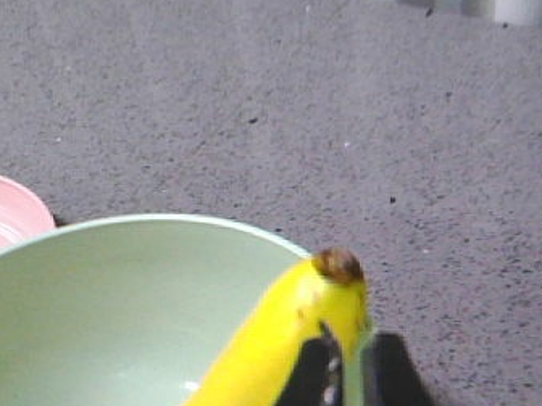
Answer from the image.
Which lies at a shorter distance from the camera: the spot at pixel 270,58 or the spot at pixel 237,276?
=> spot at pixel 237,276
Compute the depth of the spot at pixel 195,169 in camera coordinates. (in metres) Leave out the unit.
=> 0.514
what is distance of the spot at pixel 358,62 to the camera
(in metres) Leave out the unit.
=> 0.597
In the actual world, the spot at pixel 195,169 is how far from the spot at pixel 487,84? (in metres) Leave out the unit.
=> 0.217
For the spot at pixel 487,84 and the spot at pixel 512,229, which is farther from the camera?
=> spot at pixel 487,84
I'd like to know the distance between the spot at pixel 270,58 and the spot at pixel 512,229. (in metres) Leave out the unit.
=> 0.256
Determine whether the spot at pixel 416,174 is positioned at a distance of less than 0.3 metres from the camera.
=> no
